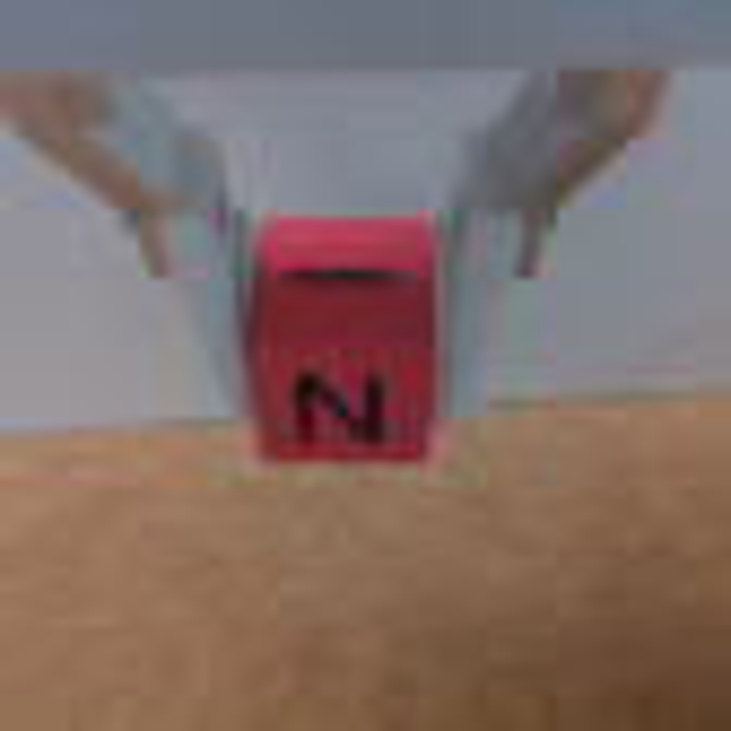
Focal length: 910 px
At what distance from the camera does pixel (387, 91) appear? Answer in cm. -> I'd estimate 31.4 centimeters.
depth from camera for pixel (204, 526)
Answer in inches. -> Close to 14.5 inches.
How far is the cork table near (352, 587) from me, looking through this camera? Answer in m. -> Somewhere near 0.359 meters.
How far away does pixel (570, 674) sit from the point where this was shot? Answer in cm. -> I'd estimate 34.6 centimeters.
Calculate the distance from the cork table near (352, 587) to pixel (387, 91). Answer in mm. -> Looks like 187 millimeters.
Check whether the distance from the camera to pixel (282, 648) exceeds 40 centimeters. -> no
